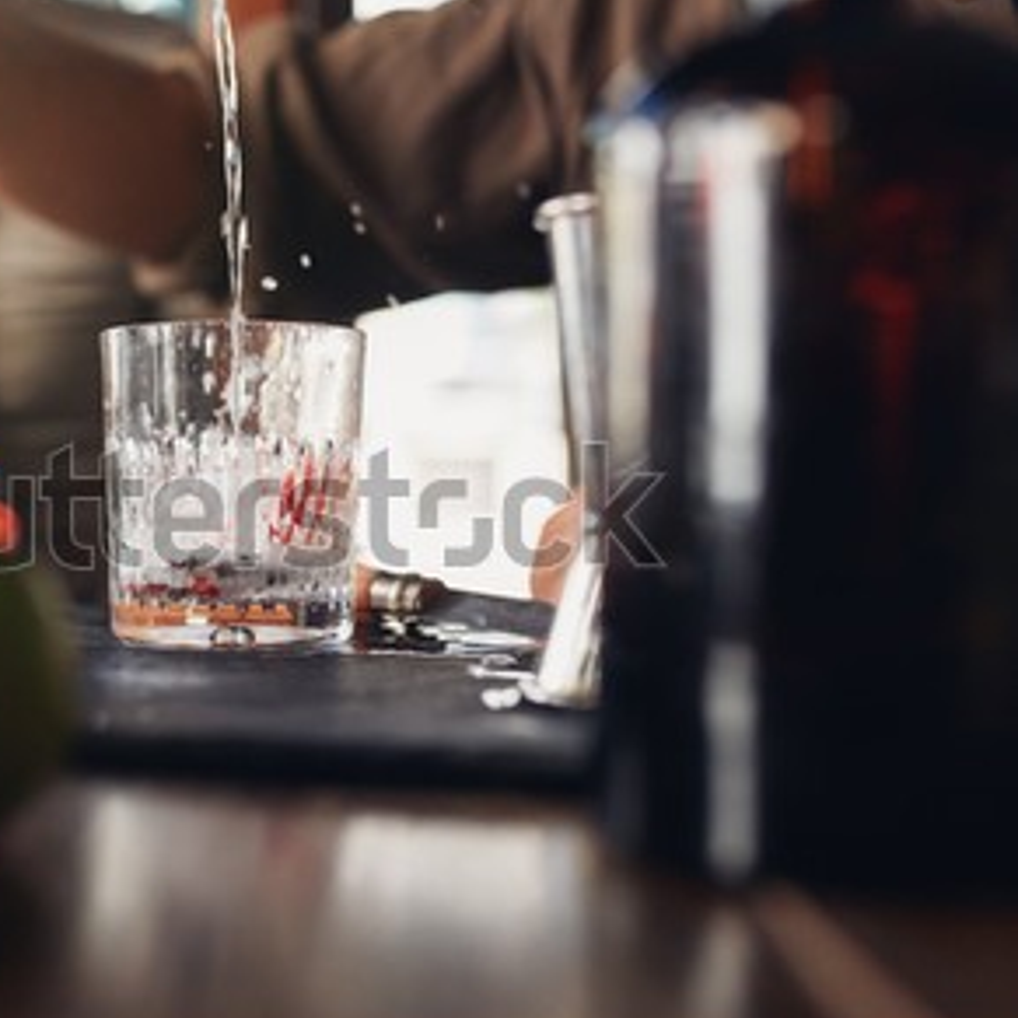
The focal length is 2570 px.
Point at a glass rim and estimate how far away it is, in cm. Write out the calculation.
Pixel: (225, 327)
Edge pixels: (99, 334), (358, 327)
Apparent size = √((358 − 99)² + (334 − 327)²) = 259 px
Actual size ≈ 9.2 cm
Distance = focal length × actual size ÷ apparent size = 2570 × 9.2 ÷ 259 = 91.3 cm
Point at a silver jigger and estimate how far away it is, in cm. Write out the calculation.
Pixel: (582, 435)
Edge pixels: (575, 704), (578, 194)
Apparent size = √((578 − 575)² + (704 − 194)²) = 510 px
Actual size ≈ 14.3 cm
Distance = focal length × actual size ÷ apparent size = 2570 × 14.3 ÷ 510 = 72.1 cm
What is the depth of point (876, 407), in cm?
52.1
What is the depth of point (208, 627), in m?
0.887
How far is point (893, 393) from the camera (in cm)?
52.1
